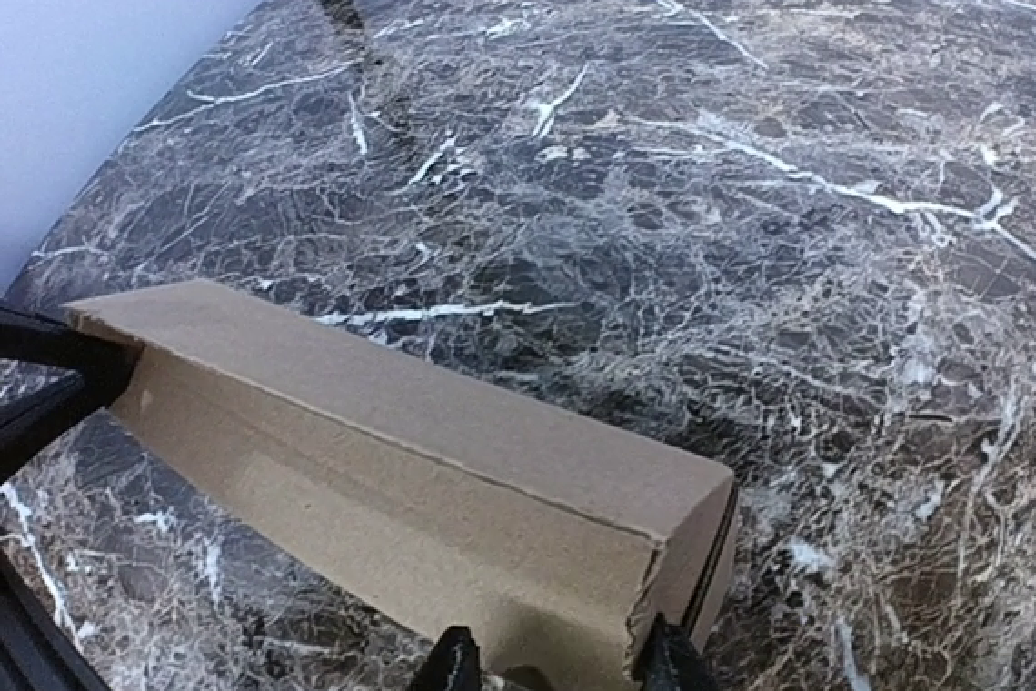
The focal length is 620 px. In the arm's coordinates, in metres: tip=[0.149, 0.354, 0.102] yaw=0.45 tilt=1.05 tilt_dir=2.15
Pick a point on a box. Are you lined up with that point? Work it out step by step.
Box: pixel (458, 500)
Spot straight below the gripper: (566, 655)
Error right in the picture ≈ -0.019 m
Error up in the picture ≈ 0.029 m
Picture right, in the arm's axes = (cos(yaw), sin(yaw)) = (cos(0.45), sin(0.45)) = (0.900, 0.435)
Picture up, in the arm's axes = (-sin(yaw), cos(yaw)) = (-0.435, 0.900)
Move = error right × picture right + error up × picture up = -0.019 × (0.900, 0.435) + 0.029 × (-0.435, 0.900) = (-0.030, 0.018) m
New position = tip + move = (0.149, 0.354) + (-0.030, 0.018) = (0.119, 0.372) m
Distance to move = √((-0.030)² + 0.018²) = 0.035 m
Lined up (within 0.02 m)? 0.035 ≥ 0.02, so no
